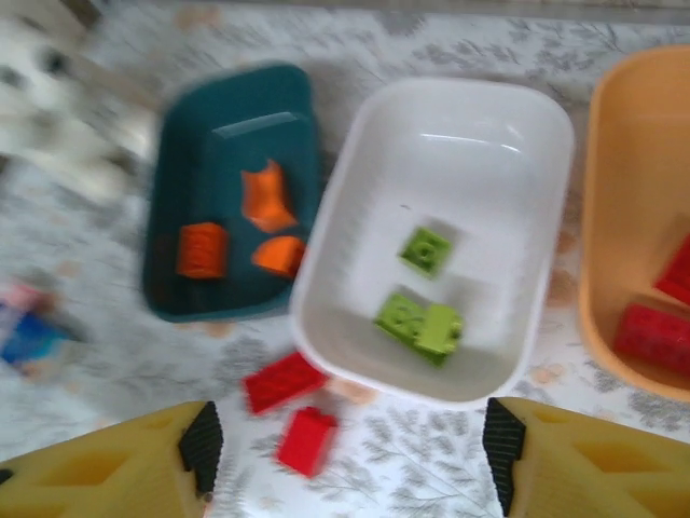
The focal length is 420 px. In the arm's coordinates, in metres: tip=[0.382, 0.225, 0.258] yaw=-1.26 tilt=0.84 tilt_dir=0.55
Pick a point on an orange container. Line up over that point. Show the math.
Orange container: pixel (621, 162)
Where the gripper would land: (435, 421)
Gap right in the picture ~ 0.166 m
Gap up in the picture ~ 0.193 m
Picture right, in the arm's axes = (cos(yaw), sin(yaw)) = (cos(-1.26), sin(-1.26)) = (0.306, -0.952)
Picture up, in the arm's axes = (-sin(yaw), cos(yaw)) = (0.952, 0.306)
Move = gap right * picture right + gap up * picture up = 0.166 * (0.306, -0.952) + 0.193 * (0.952, 0.306) = (0.235, -0.099) m
Target = tip + move = (0.382, 0.225) + (0.235, -0.099) = (0.617, 0.126) m
Length of the move = sqrt(0.235**2 + (-0.099)**2) = 0.255 m
Lined up before the move (within 0.02 m)? 0.255 >= 0.02, so no
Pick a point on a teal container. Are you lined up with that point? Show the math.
Teal container: pixel (232, 109)
Where the gripper would land: (435, 421)
Gap right in the picture ~ -0.182 m
Gap up in the picture ~ 0.307 m
Picture right, in the arm's axes = (cos(yaw), sin(yaw)) = (cos(-1.26), sin(-1.26)) = (0.306, -0.952)
Picture up, in the arm's axes = (-sin(yaw), cos(yaw)) = (0.952, 0.306)
Move = gap right * picture right + gap up * picture up = -0.182 * (0.306, -0.952) + 0.307 * (0.952, 0.306) = (0.237, 0.267) m
Target = tip + move = (0.382, 0.225) + (0.237, 0.267) = (0.619, 0.492) m
Length of the move = sqrt(0.237**2 + 0.267**2) = 0.357 m
Lined up (within 0.02 m)? 0.357 >= 0.02, so no
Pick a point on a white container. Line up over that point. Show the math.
White container: pixel (473, 97)
Where the gripper would land: (435, 421)
Gap right in the picture ~ 0.056 m
Gap up in the picture ~ 0.243 m
Picture right, in the arm's axes = (cos(yaw), sin(yaw)) = (cos(-1.26), sin(-1.26)) = (0.306, -0.952)
Picture up, in the arm's axes = (-sin(yaw), cos(yaw)) = (0.952, 0.306)
Move = gap right * picture right + gap up * picture up = 0.056 * (0.306, -0.952) + 0.243 * (0.952, 0.306) = (0.248, 0.021) m
Target = tip + move = (0.382, 0.225) + (0.248, 0.021) = (0.630, 0.246) m
Length of the move = sqrt(0.248**2 + 0.021**2) = 0.249 m
Lined up before the move (within 0.02 m)? 0.249 >= 0.02, so no
